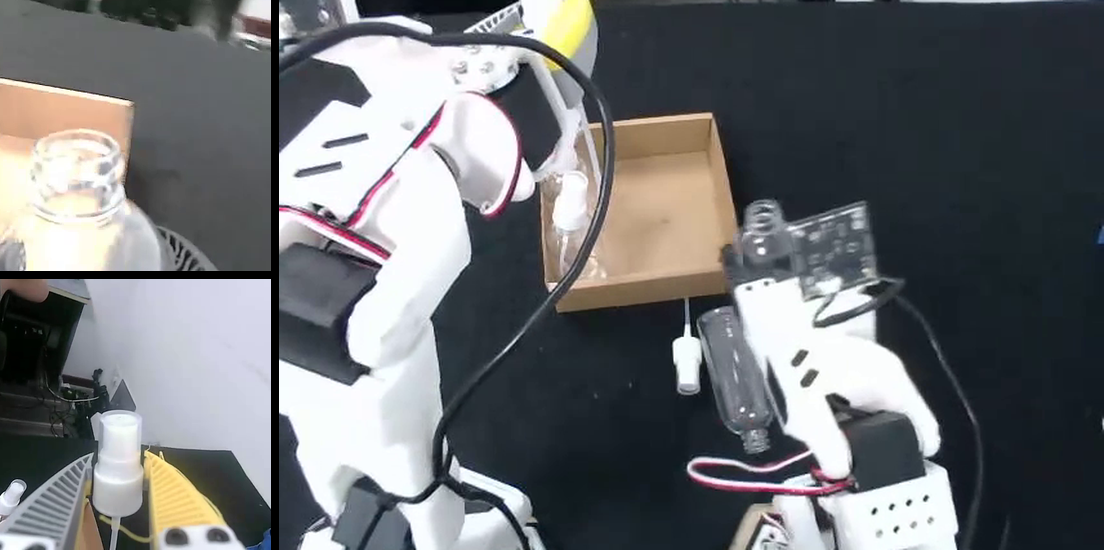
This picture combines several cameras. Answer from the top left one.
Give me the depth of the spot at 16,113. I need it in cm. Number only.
31.6
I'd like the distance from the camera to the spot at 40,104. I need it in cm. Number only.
30.7
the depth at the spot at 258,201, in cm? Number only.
32.2
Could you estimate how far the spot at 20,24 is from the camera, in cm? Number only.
42.8
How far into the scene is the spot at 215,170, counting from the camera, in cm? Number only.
33.6
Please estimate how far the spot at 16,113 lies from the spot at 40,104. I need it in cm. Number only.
2.3
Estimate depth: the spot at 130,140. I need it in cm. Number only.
34.3
